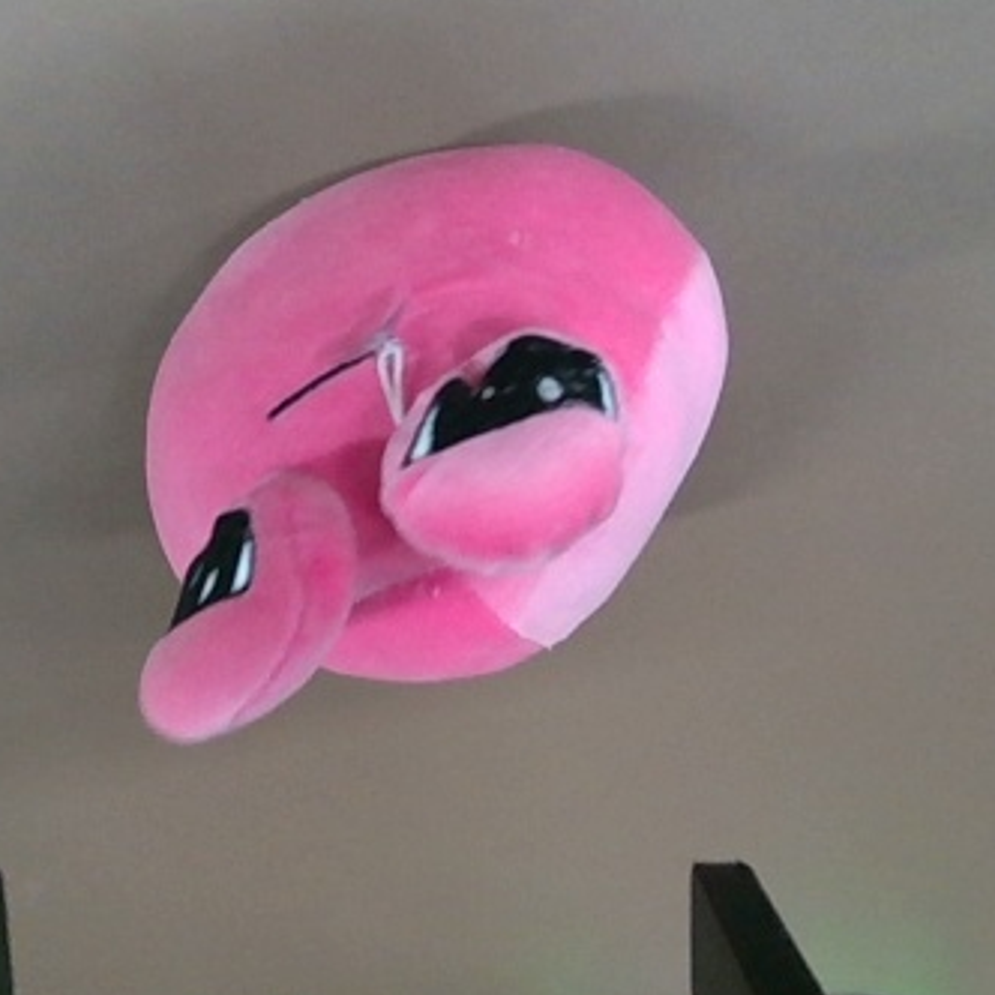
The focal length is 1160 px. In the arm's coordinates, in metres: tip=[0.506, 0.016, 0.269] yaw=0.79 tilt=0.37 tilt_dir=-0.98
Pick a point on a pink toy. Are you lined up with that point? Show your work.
Pink toy: at (433, 406)
Spot straight below the gripper: (407, 544)
Offset right in the image ≈ 0.004 m
Offset up in the image ≈ 0.021 m
Image right, in the arm's axes = (cos(yaw), sin(yaw)) = (cos(0.79), sin(0.79)) = (0.704, 0.710)
Image up, in the arm's axes = (-sin(yaw), cos(yaw)) = (-0.710, 0.704)
Move = offset right × image right + offset up × image up = 0.004 × (0.704, 0.710) + 0.021 × (-0.710, 0.704) = (-0.012, 0.018) m
Goal = tip + move = (0.506, 0.016) + (-0.012, 0.018) = (0.494, 0.034) m
Length of the move = √((-0.012)² + 0.018²) = 0.022 m
Lined up (within 0.02 m)? 0.022 ≥ 0.02, so no
